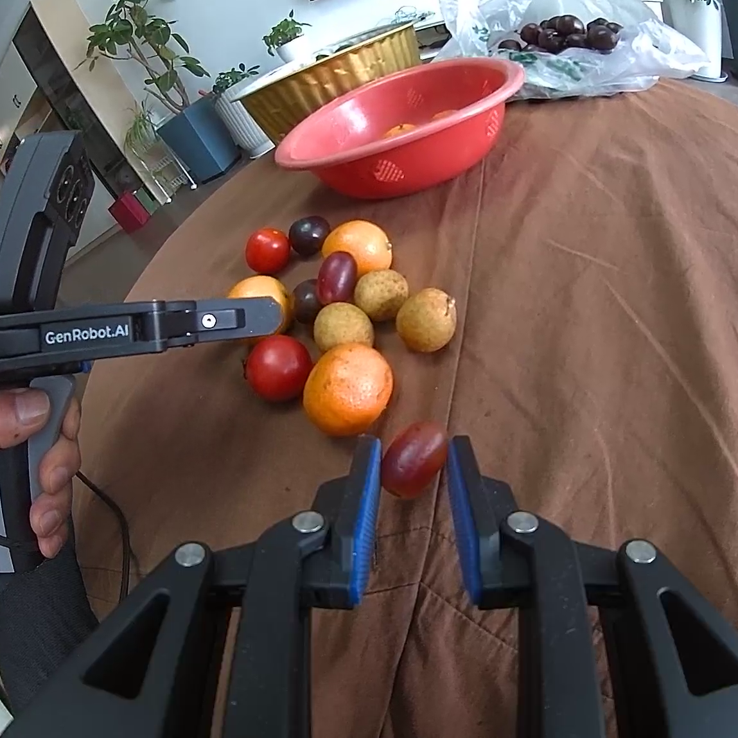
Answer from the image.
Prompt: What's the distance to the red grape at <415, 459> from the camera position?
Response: approx. 124 mm

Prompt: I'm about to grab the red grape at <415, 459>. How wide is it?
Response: approx. 19 mm

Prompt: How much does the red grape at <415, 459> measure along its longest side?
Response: approx. 28 mm

